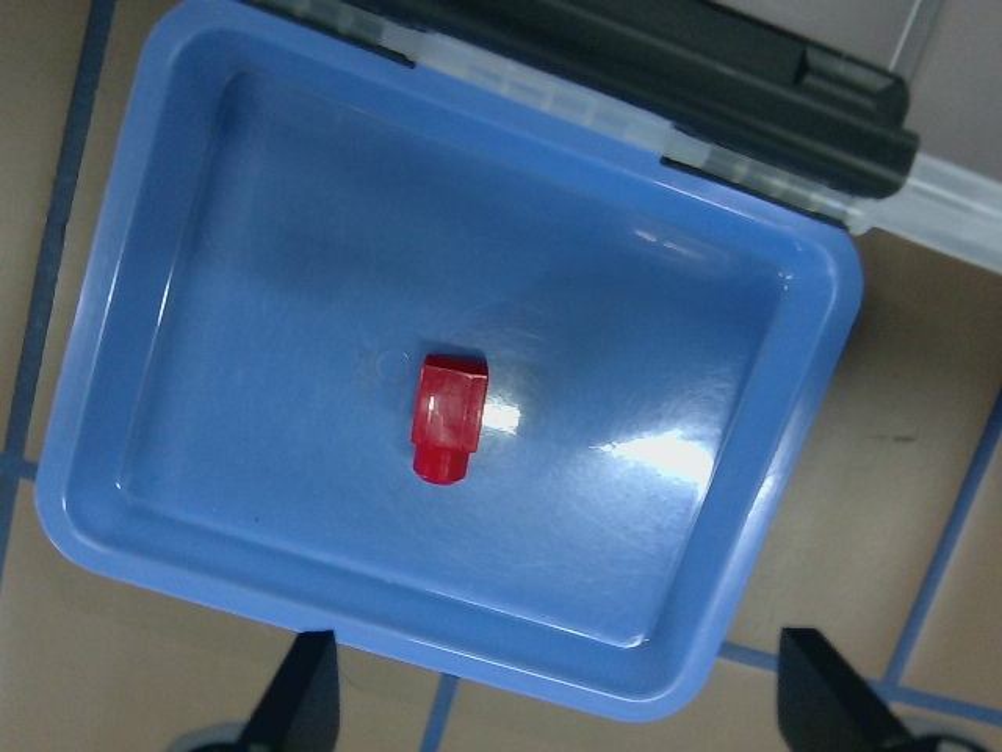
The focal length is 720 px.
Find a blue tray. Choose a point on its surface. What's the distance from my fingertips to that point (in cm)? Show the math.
Where the fingertips would meet: at (561, 639), depth ≈ 16.0 cm
Blue tray: at (329, 215), depth ≈ 34.2 cm
Forward = object depth - fingertip depth = 34.2 - 16.0 = 18.2 cm
Right of the fingertips ≈ -9.6 cm
Down from the fingertips ≈ -13.4 cm
Distance = √(forward² + right² + down²) = √(18.2² + (-9.6)² + (-13.4)²) = 24.6 cm
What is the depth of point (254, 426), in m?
0.358
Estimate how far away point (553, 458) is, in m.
0.370
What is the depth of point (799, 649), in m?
0.136
